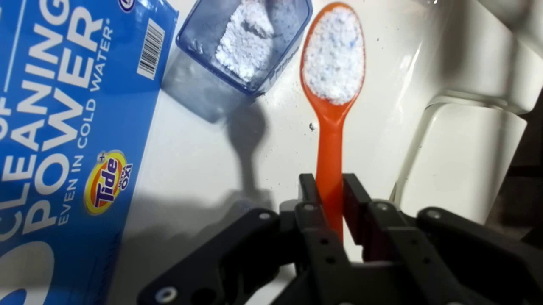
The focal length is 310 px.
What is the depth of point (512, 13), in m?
0.27
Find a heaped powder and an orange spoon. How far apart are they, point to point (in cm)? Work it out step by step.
Heaped powder: at (332, 71), depth ≈ 15.2 cm
Orange spoon: at (331, 112), depth ≈ 15.7 cm
Gap across the image ≈ 2.0 cm
Depth gap = 15.7 - 15.2 = 0.5 cm
Distance = sqrt(gap across the image^2 + depth gap^2) = sqrt(2.0^2 + 0.5^2) = 2.1 cm
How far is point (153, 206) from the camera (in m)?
0.27
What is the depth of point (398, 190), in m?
0.27
